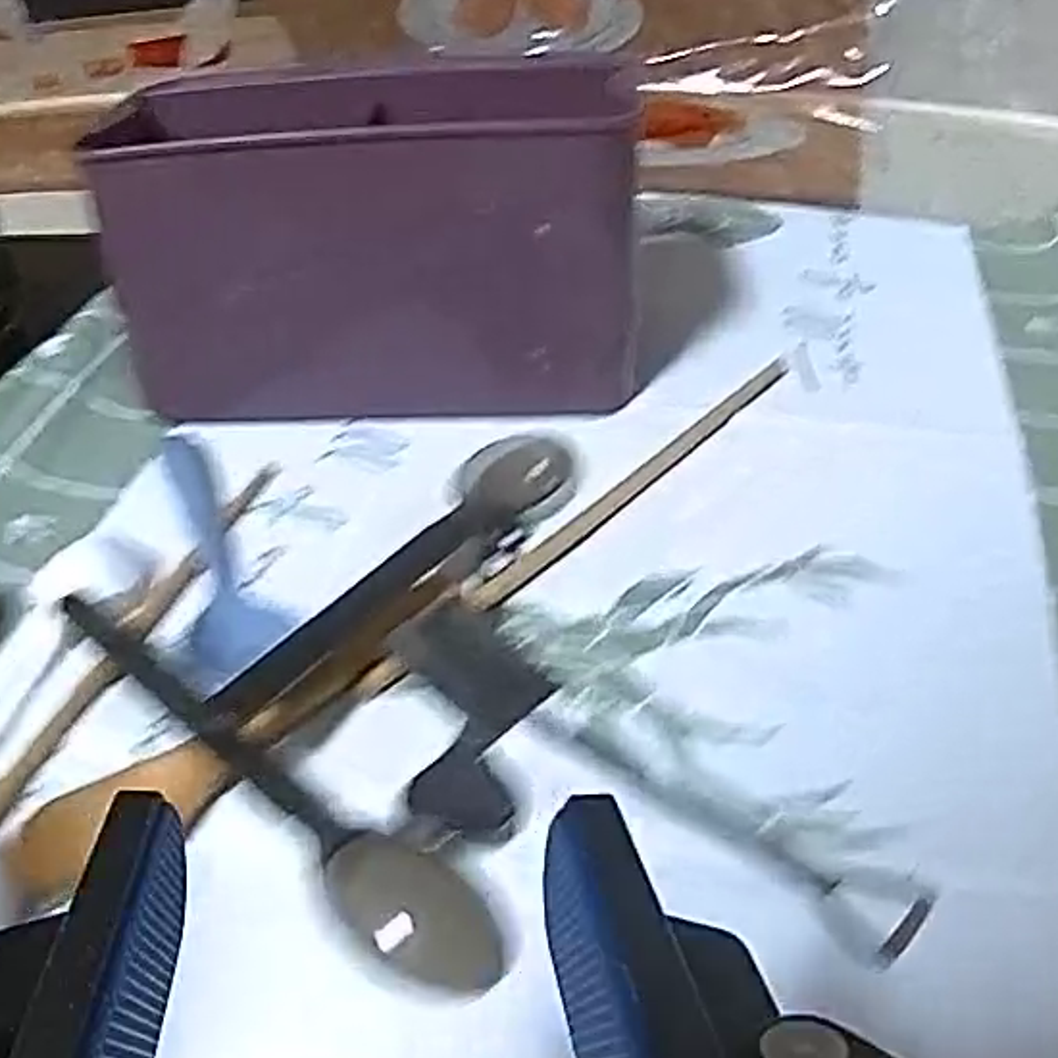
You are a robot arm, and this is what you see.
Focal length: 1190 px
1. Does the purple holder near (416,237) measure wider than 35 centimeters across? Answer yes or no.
no
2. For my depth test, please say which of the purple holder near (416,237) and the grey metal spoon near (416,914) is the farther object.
the purple holder
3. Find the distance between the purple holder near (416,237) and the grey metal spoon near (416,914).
approx. 21.5 centimeters
